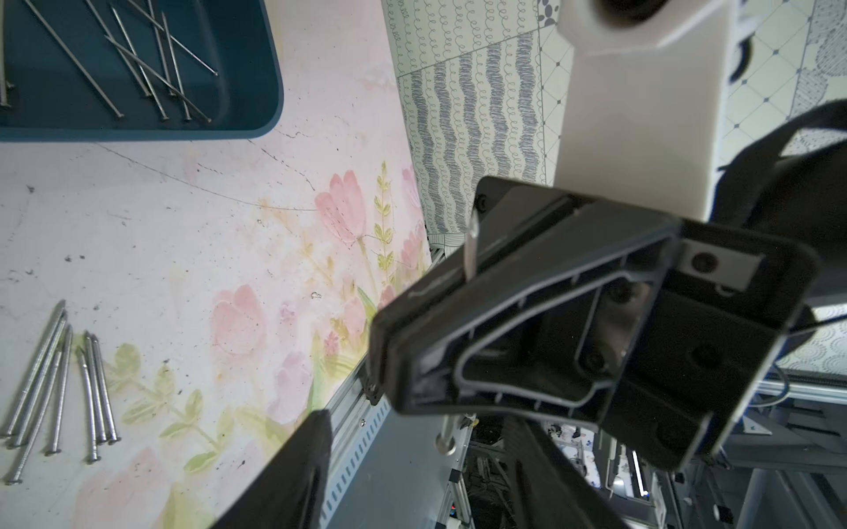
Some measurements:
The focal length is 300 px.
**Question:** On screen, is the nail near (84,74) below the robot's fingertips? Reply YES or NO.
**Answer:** NO.

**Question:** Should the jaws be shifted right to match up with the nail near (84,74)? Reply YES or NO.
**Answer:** NO.

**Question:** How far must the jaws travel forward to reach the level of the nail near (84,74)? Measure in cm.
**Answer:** 16.8 cm.

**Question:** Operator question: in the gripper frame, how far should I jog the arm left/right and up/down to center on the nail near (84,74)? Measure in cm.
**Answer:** Left 22.4 cm, up 10.1 cm.

